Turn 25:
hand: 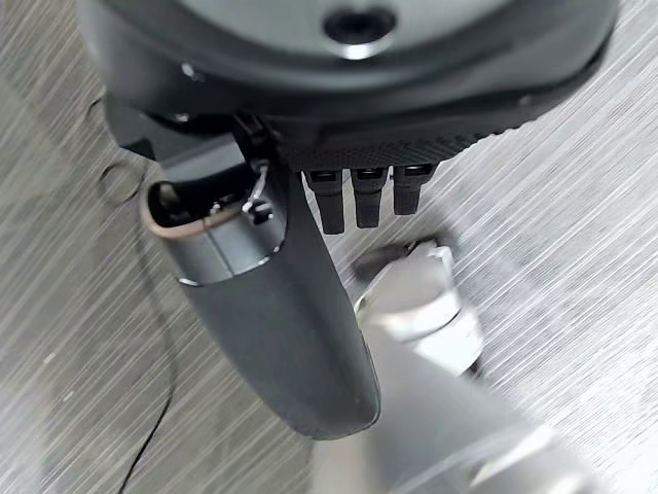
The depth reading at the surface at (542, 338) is 53.6 cm.
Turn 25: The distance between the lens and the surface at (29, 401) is 79.4 cm.
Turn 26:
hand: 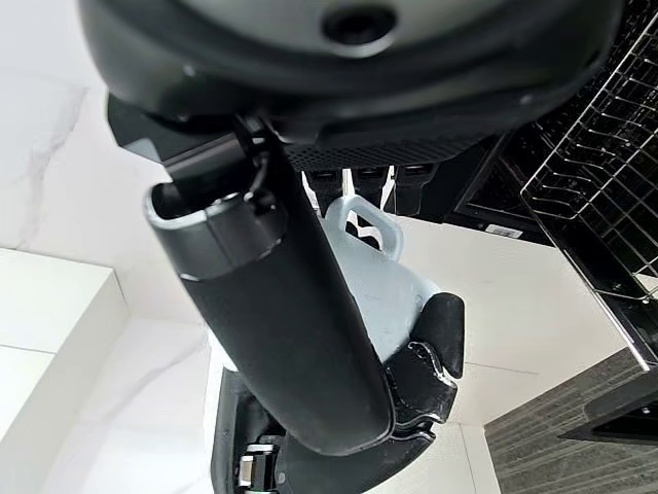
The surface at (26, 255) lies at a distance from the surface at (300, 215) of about 119.8 cm.
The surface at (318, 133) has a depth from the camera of 6.0 cm.
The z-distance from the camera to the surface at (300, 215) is 7.0 cm.
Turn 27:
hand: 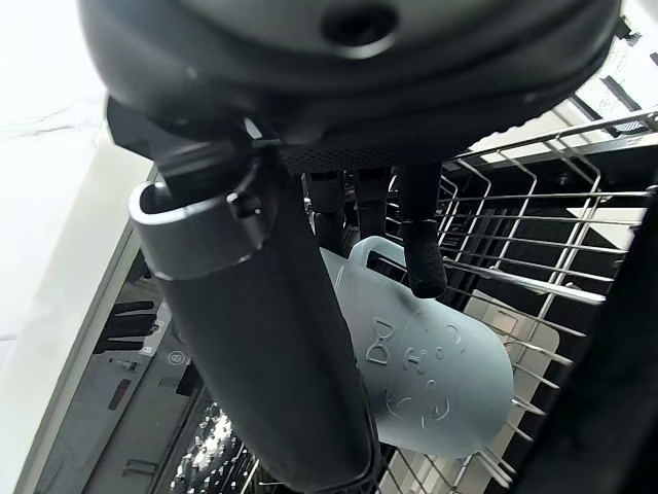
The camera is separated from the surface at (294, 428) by 8.3 cm.
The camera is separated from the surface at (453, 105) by 5.0 cm.
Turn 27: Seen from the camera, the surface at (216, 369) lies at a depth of 7.4 cm.
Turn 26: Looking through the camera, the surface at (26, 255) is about 89.3 cm away.
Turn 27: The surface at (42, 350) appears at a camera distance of 25.3 cm.
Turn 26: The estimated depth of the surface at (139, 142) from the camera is 5.7 cm.
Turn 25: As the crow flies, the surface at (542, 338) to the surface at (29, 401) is 120.4 cm.
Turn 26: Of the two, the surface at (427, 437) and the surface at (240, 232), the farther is the surface at (427, 437).
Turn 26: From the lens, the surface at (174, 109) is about 5.1 cm away.
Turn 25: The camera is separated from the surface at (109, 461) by 73.4 cm.
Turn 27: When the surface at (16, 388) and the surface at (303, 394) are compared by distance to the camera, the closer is the surface at (303, 394).
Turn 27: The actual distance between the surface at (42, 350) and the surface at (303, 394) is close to 28.9 cm.
